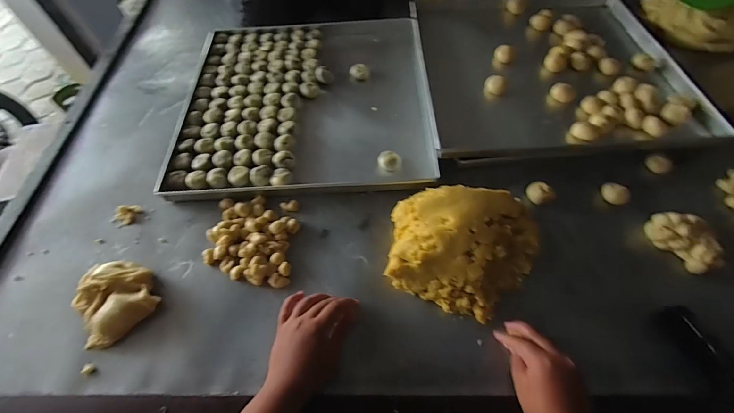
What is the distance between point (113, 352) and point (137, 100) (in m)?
0.559

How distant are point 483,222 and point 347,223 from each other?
0.756 feet

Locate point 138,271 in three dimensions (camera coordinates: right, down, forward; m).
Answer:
(-0.359, 0.103, 0.548)

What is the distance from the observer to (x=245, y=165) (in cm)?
65.9

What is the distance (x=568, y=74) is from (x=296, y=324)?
2.443ft

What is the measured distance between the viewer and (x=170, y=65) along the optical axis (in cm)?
87.5

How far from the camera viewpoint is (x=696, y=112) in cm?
65.1

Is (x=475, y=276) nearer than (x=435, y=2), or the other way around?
(x=475, y=276)

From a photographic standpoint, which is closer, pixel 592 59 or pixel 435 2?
pixel 592 59

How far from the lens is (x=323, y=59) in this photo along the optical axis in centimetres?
83.4

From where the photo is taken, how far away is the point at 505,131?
0.669 meters

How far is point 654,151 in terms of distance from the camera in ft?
2.023

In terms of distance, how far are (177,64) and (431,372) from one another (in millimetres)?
907

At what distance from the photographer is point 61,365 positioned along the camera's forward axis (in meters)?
0.503

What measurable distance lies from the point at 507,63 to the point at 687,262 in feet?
1.590

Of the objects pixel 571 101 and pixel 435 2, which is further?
pixel 435 2

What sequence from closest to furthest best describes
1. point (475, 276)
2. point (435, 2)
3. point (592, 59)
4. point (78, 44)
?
point (475, 276) → point (592, 59) → point (435, 2) → point (78, 44)

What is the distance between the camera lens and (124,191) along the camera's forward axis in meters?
0.654

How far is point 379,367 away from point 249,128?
20.08 inches

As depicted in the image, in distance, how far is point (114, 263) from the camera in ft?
1.823

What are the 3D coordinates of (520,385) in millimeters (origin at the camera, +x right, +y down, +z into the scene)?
(185, 216, 422)

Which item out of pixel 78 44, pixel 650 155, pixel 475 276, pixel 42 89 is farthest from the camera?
pixel 42 89

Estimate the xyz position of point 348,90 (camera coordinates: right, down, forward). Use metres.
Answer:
(-0.041, -0.258, 0.777)
